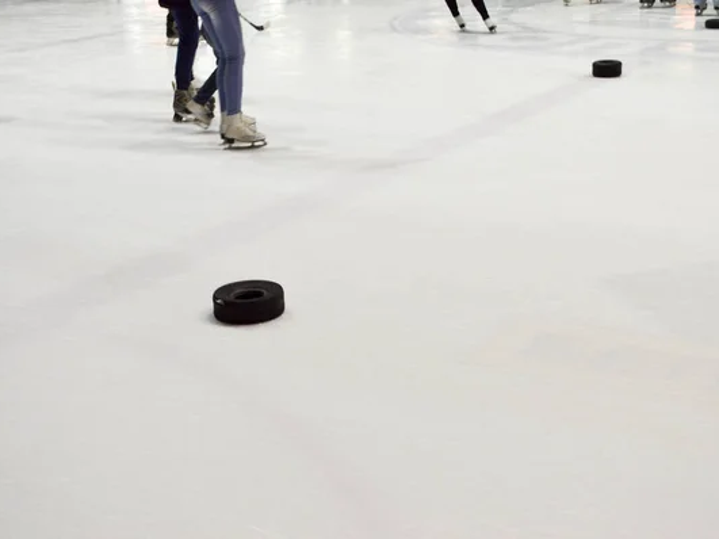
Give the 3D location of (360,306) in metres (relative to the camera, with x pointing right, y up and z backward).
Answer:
(0.00, -0.09, -2.43)

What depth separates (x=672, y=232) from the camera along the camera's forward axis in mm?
2910

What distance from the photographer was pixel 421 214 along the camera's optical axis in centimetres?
318

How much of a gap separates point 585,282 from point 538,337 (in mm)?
392

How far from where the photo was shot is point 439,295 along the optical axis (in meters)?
2.48

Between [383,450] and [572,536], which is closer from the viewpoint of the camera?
[572,536]

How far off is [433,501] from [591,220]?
167 cm

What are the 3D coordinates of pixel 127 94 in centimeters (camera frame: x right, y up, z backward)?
(-132, 100, -565)

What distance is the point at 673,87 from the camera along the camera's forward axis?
522cm

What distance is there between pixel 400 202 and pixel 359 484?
1.78 metres

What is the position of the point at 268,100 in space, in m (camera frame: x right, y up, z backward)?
(-0.49, 0.91, -5.31)

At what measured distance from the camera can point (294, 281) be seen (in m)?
2.62

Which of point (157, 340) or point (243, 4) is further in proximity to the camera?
point (243, 4)

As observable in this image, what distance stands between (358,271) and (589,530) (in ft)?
4.27

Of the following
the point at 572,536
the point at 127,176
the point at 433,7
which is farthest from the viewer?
the point at 433,7

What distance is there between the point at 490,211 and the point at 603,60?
327cm

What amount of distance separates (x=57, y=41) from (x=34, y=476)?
6.89 meters

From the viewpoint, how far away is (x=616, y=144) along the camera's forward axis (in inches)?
160

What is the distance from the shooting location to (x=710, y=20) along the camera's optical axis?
24.2 feet

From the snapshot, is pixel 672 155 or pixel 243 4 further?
pixel 243 4

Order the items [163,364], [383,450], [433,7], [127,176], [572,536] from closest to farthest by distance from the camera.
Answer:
1. [572,536]
2. [383,450]
3. [163,364]
4. [127,176]
5. [433,7]

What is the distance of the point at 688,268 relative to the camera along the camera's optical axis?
2598mm

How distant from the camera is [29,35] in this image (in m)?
8.31
